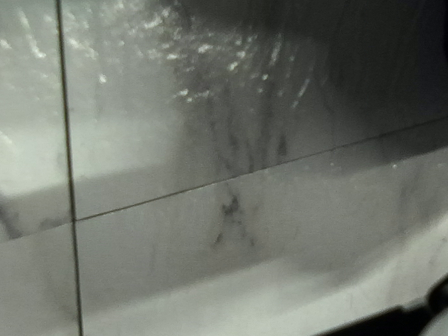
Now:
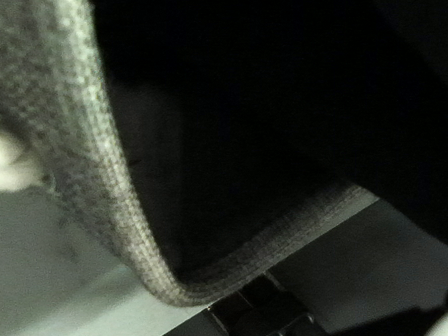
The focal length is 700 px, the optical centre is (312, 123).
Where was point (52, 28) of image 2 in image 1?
out of view
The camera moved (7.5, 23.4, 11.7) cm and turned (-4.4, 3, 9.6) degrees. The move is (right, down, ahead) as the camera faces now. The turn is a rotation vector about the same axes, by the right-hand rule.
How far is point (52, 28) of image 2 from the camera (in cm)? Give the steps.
Match in image 1: out of view, so can't triangulate
Depth ≈ 10.7 cm
